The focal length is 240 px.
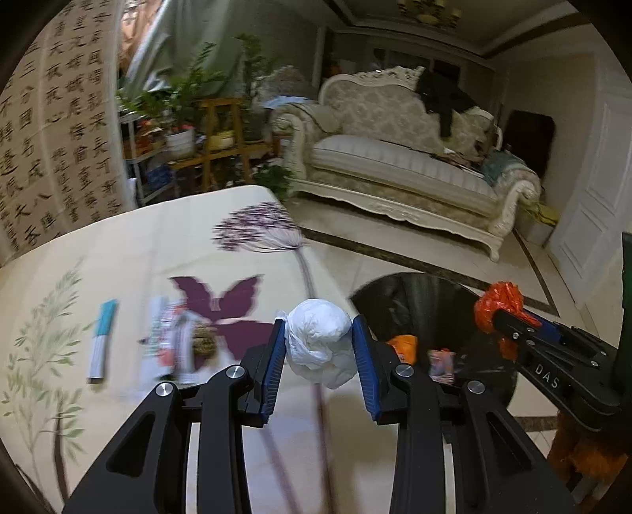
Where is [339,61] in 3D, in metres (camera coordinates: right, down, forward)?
(0.414, -4.169, 3.641)

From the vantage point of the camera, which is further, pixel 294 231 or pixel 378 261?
pixel 378 261

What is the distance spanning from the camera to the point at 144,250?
0.827 ft

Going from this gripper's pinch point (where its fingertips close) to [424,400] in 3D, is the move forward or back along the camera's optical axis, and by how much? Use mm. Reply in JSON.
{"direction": "back", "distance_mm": 73}

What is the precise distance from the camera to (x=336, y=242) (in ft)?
4.513

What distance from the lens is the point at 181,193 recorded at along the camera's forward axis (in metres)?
1.310

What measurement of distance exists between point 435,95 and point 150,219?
2094mm

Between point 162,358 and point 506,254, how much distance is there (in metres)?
2.134

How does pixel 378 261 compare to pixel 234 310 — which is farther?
pixel 378 261

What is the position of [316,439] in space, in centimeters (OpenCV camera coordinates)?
(-0.1, 11.2, 12.7)

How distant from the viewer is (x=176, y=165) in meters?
0.927

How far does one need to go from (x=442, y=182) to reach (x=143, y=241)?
1.462 metres

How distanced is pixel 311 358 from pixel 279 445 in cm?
7.8

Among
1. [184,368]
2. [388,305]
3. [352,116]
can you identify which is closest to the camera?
[184,368]

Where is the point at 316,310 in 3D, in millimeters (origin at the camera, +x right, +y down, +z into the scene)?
(-1, 21, 112)

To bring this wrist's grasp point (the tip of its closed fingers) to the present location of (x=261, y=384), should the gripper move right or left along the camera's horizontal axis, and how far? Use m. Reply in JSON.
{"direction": "left", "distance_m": 0.018}

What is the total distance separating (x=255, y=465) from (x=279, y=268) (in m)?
0.184

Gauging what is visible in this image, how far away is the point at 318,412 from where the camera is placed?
0.465ft

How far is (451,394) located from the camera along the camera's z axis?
0.064 m

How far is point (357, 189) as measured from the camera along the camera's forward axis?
1.496 metres

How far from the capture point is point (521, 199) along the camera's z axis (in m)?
1.135

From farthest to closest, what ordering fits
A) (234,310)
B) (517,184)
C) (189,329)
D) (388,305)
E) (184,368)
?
(517,184) > (388,305) > (234,310) > (189,329) > (184,368)

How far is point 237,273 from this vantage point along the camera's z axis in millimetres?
236

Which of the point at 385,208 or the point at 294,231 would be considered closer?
the point at 294,231

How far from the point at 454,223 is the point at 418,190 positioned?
343 mm

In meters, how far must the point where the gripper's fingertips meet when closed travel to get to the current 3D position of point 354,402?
0.067

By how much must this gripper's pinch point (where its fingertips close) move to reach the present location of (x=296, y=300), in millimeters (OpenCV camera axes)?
(-20, -4, 86)
